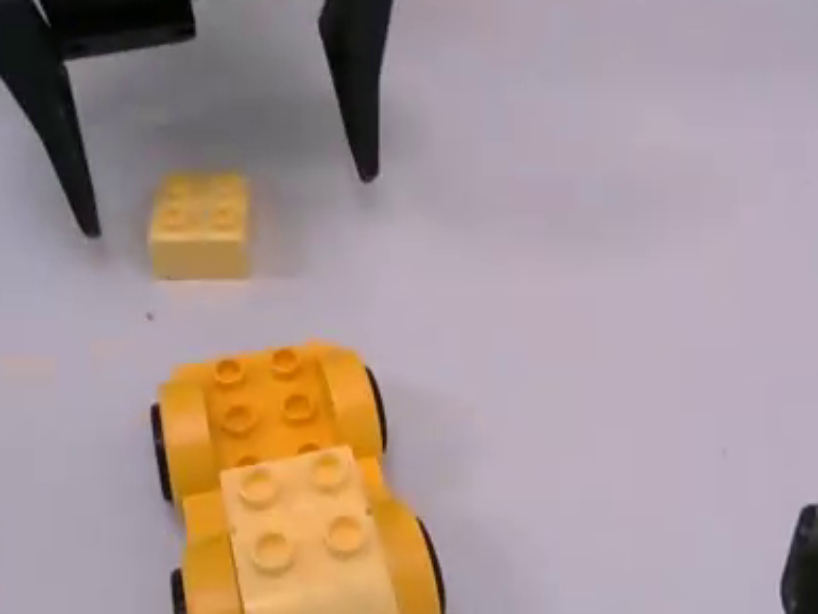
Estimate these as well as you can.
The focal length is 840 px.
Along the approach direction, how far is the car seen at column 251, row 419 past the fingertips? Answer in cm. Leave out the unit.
10.9
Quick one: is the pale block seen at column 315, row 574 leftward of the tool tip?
yes
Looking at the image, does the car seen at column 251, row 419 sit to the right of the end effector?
no
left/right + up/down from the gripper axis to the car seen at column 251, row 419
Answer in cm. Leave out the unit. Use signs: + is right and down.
[-3.4, 6.3]
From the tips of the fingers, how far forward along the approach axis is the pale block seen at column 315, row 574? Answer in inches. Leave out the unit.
2.3
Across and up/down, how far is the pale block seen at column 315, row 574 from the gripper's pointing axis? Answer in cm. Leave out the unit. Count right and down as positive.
[-1.4, 6.6]
